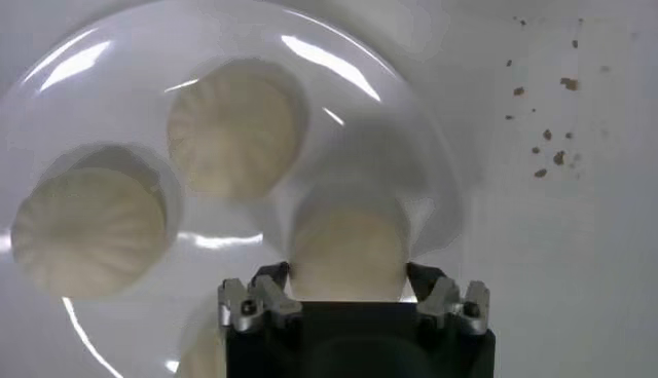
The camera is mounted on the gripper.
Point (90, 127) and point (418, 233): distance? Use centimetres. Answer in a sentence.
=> Measured point to point, point (90, 127) and point (418, 233) are 23.2 cm apart.
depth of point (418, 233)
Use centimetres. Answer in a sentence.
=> The camera sees point (418, 233) at a depth of 24.4 cm.
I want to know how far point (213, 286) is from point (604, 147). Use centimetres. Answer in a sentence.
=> The Euclidean distance from point (213, 286) to point (604, 147) measures 31.4 cm.
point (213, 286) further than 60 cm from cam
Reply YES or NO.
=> NO
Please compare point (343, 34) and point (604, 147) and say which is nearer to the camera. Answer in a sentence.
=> Between point (604, 147) and point (343, 34), the nearer to the camera turns out to be point (343, 34).
